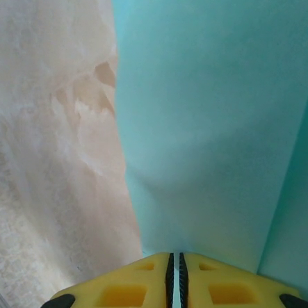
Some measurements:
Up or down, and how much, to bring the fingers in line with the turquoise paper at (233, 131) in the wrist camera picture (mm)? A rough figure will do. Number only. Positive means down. -49
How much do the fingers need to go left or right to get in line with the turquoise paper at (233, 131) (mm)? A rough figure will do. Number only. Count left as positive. -14
